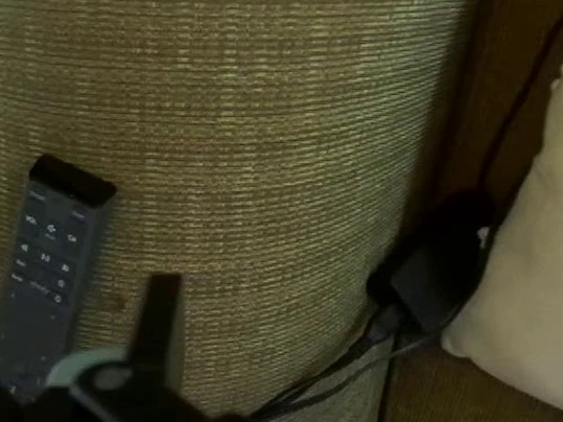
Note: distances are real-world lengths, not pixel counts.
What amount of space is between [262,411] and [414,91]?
8.47 inches

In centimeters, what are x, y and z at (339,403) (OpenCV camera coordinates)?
(4.1, 13.6, 54.0)

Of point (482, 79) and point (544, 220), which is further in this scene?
point (482, 79)

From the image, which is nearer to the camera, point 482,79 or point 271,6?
point 271,6

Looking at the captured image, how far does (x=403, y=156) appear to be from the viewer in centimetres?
49.5

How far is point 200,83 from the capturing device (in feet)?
1.197

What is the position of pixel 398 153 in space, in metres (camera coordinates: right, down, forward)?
(0.073, -0.036, 0.484)

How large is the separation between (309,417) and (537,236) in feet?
0.598

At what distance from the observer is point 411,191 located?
539 mm

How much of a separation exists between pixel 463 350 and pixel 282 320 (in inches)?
6.66

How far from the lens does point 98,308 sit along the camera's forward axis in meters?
0.405

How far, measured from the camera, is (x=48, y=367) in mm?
398

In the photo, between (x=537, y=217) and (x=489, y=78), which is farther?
(x=489, y=78)

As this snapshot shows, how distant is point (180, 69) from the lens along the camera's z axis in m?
0.361

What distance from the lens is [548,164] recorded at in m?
0.440

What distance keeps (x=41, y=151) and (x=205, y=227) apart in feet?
0.303

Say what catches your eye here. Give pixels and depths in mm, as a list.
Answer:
- black adapter [434,266]: 518 mm

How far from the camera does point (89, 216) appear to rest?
370 millimetres
